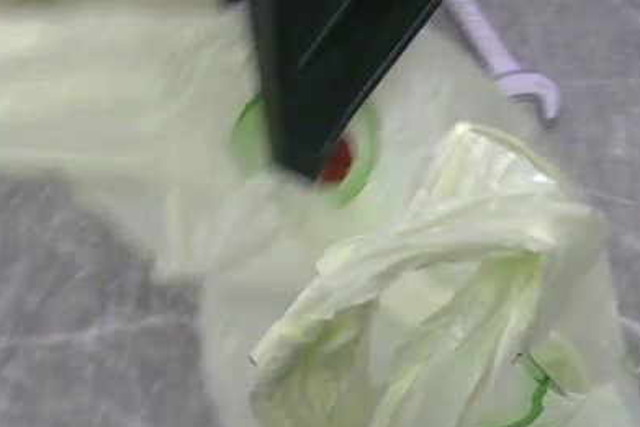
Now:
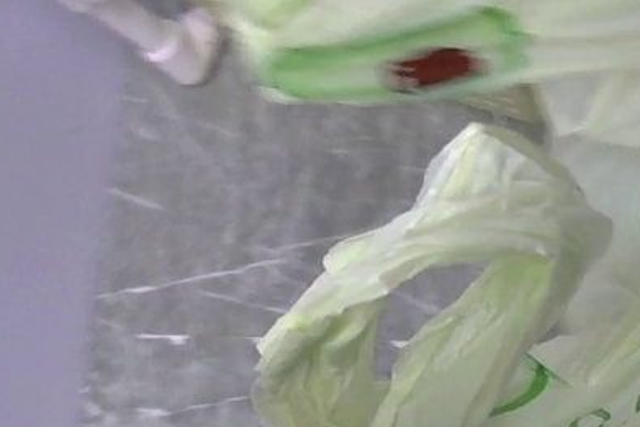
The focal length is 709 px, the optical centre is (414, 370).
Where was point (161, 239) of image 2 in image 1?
out of view
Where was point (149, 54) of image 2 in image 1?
out of view
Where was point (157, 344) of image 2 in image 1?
out of view
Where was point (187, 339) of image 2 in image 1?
out of view
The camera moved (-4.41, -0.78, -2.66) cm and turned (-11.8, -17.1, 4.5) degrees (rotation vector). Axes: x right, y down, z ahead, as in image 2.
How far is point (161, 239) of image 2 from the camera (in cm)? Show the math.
Same point in image 1: out of view, so can't triangulate
Estimated depth ≈ 56.3 cm
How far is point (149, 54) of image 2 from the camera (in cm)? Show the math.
Same point in image 1: out of view, so can't triangulate
Estimated depth ≈ 52.2 cm
